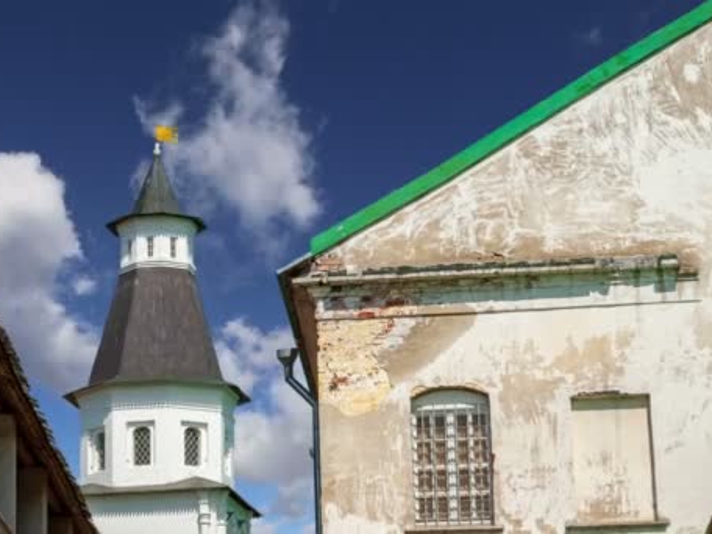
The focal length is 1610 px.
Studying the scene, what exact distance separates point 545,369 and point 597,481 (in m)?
1.31

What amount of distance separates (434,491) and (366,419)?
1.07 metres

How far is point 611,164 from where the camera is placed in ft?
58.7

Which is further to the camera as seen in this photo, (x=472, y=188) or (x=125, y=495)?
(x=125, y=495)

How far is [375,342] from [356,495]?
168cm

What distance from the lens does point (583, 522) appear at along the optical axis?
16.9 meters

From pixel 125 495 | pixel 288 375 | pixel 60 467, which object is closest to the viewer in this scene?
pixel 60 467

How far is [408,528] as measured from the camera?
17090mm

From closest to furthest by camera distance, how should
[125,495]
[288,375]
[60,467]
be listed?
[60,467] → [288,375] → [125,495]

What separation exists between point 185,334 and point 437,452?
36.1m

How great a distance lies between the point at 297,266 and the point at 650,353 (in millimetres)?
3969

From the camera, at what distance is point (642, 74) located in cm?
1798

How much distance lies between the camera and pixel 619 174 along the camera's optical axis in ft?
58.6

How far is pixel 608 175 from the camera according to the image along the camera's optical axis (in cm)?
1786

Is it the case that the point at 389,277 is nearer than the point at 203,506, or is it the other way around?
the point at 389,277

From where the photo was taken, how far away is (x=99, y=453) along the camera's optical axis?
169 feet

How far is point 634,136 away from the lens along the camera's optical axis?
1793cm

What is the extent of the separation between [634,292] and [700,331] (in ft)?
2.65

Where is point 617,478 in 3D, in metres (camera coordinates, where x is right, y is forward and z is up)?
(2.76, 17.10, -2.24)

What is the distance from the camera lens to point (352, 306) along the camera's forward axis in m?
17.8

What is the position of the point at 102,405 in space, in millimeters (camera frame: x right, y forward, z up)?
(-8138, 51585, -4433)

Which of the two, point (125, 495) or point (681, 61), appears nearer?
point (681, 61)

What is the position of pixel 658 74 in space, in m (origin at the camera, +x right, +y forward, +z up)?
(3.35, 17.97, 2.14)
